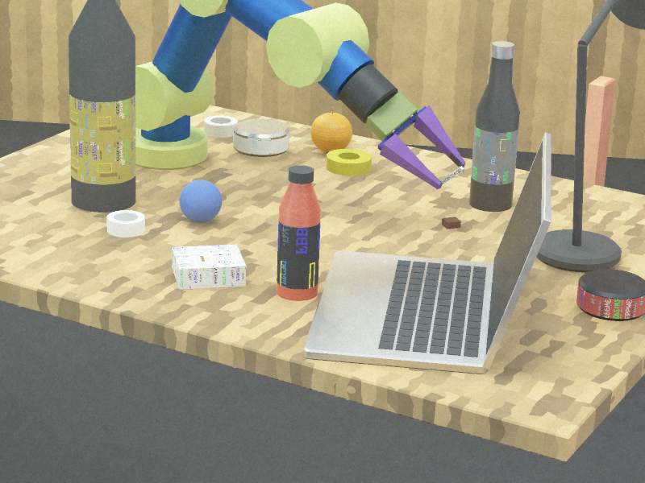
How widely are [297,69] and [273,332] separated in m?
0.43

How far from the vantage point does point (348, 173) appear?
2.46 m

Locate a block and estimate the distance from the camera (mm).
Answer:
(451, 222), 2280 mm

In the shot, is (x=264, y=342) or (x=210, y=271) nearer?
(x=264, y=342)

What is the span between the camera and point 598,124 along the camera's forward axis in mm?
4184

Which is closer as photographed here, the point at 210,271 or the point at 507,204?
the point at 210,271

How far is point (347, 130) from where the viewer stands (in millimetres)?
2537

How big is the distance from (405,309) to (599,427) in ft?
5.60

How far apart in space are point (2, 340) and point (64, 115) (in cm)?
161.5

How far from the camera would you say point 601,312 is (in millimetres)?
2017

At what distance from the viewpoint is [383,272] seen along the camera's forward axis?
2.10m

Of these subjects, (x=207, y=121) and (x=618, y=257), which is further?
(x=207, y=121)

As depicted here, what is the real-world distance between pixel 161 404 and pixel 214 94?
1871 millimetres

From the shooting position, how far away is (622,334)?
6.515ft

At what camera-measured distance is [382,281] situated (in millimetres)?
2076

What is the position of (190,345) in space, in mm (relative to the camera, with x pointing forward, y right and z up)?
(1953, -151, -120)

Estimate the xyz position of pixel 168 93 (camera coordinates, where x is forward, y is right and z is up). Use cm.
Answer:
(241.5, -21.8, 21.0)

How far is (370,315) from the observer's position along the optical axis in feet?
6.50
